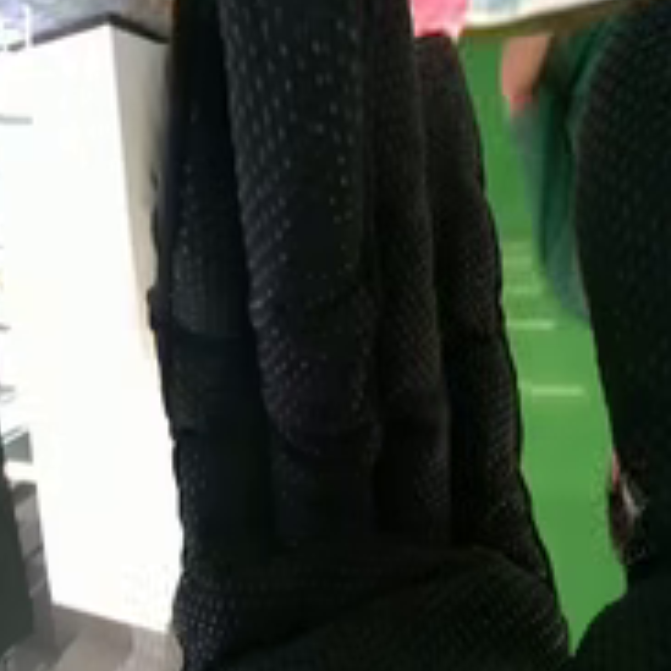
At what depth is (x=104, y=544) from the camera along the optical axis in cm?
265.3

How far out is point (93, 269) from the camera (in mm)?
2432

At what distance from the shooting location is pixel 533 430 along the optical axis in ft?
4.189

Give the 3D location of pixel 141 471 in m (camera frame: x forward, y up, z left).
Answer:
(2.549, -0.456, 1.159)

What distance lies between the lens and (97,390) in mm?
2524

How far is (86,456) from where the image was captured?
2591mm

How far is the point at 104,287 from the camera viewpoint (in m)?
2.433

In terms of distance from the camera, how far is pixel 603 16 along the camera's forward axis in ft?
1.002

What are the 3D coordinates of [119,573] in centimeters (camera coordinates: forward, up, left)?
(266.9, -83.8, 134.8)

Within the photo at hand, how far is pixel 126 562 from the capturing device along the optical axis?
265.0 cm

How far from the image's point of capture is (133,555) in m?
2.638
